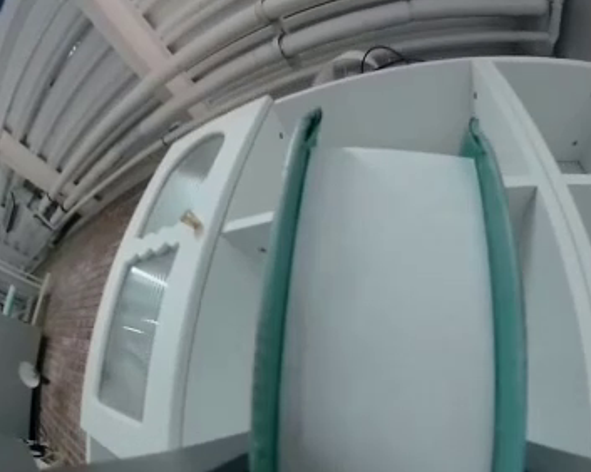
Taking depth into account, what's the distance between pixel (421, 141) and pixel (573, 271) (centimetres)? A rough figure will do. ~43 centimetres
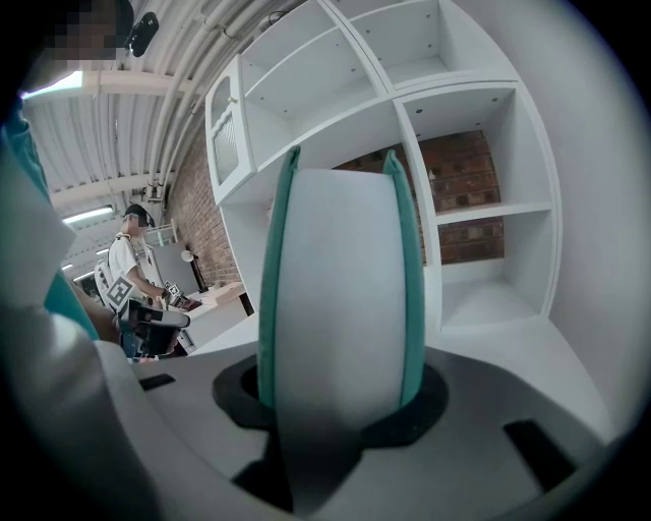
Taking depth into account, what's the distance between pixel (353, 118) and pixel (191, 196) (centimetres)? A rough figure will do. ~210 centimetres
